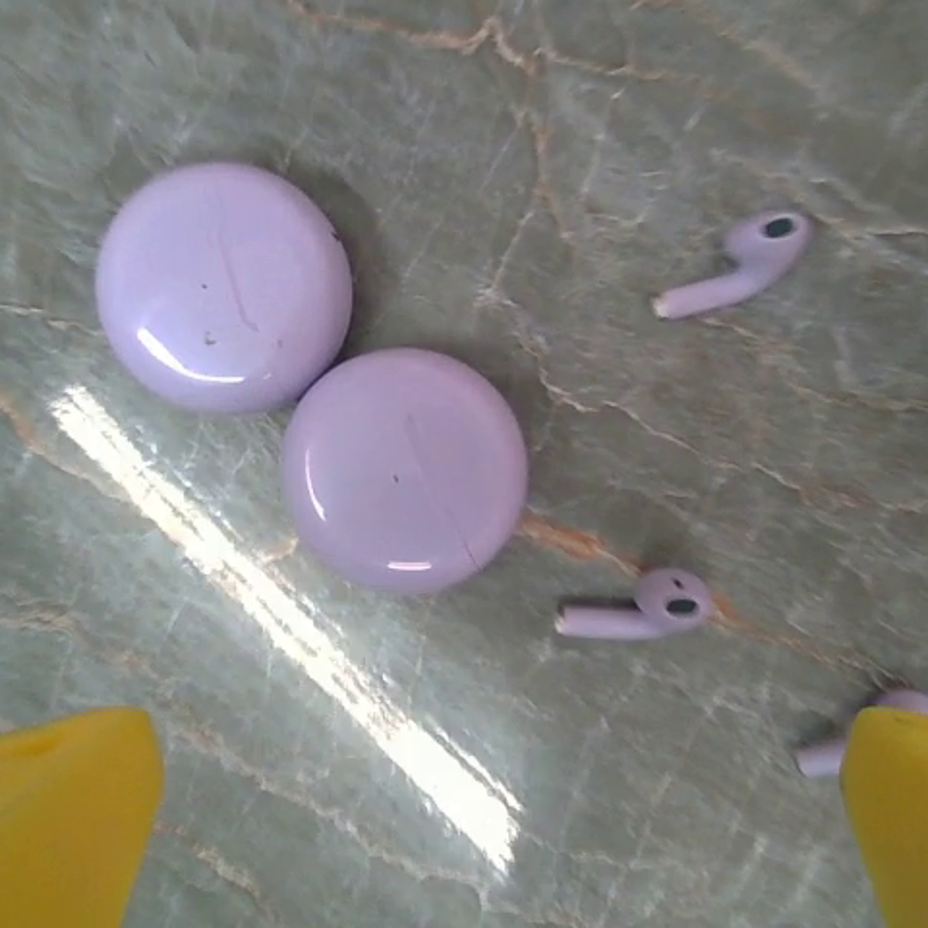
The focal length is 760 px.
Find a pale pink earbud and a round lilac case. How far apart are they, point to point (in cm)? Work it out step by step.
Pale pink earbud: at (764, 242), depth ≈ 14.4 cm
Round lilac case: at (403, 449), depth ≈ 14.6 cm
Offset in the image plane ≈ 8.0 cm
Depth offset = 14.6 − 14.4 = 0.2 cm
Distance = √(offset in the image plane² + depth offset²) = √(8.0² + 0.2²) = 8.0 cm
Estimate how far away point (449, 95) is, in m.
0.156
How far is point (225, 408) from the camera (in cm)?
14.8
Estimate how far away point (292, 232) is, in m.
0.143
